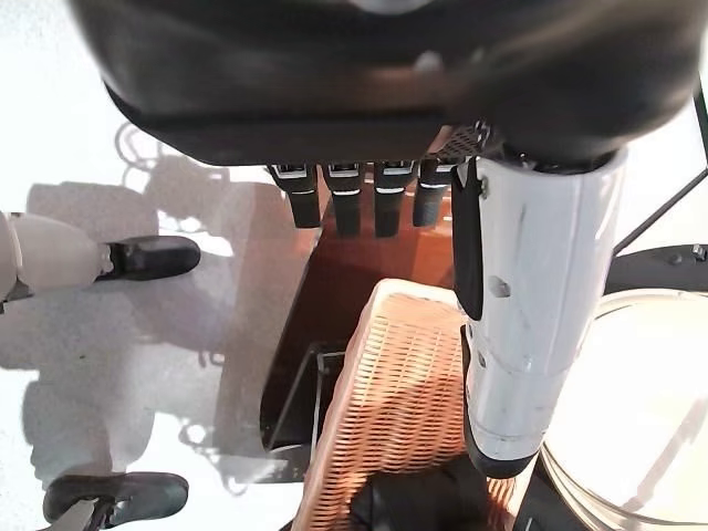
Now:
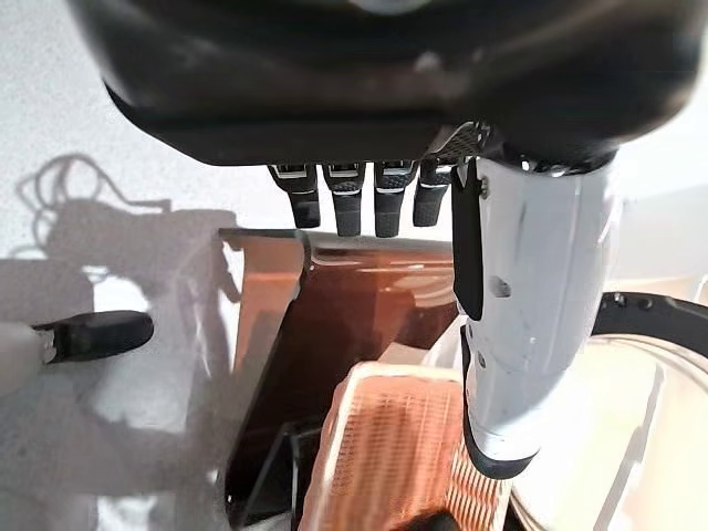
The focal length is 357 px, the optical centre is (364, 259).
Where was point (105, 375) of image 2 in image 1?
[157, 295]
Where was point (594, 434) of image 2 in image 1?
[645, 402]
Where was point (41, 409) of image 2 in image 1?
[100, 319]
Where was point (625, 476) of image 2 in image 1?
[676, 449]
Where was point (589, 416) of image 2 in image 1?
[641, 383]
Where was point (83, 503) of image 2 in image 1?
[134, 409]
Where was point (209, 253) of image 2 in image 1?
[254, 190]
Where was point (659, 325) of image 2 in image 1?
out of view
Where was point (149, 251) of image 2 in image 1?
[198, 183]
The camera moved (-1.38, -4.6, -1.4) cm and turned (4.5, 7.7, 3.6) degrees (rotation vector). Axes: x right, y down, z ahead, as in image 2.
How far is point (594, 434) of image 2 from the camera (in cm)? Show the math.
Match in image 1: (645, 402)
Lens distortion: small
Corrected for the turn = (645, 402) rotated by (-4.5, -7.7, -3.6) degrees = (590, 405)
Disparity in y = 405 - 434 = -29 px
Pixels from centre = 405 - 259 = 146 px
Depth = (focal length × move down - pixels from centre × move ahead) / disparity = (357 × (-4.6) - 146 × (-1.4)) / (-29) = (-1642.2 - (-204.4)) / (-29) = -1437.8 / (-29) = 49.6 cm
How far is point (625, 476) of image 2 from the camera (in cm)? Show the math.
Match in image 1: (676, 449)
Lens distortion: small
Corrected for the turn = (676, 449) rotated by (-4.5, -7.7, -3.6) degrees = (621, 447)
Disparity in y = 447 - 476 = -29 px
Pixels from centre = 447 - 259 = 188 px
Depth = (focal length × move down - pixels from centre × move ahead) / disparity = (357 × (-4.6) - 188 × (-1.4)) / (-29) = (-1642.2 - (-263.2)) / (-29) = -1379 / (-29) = 47.6 cm
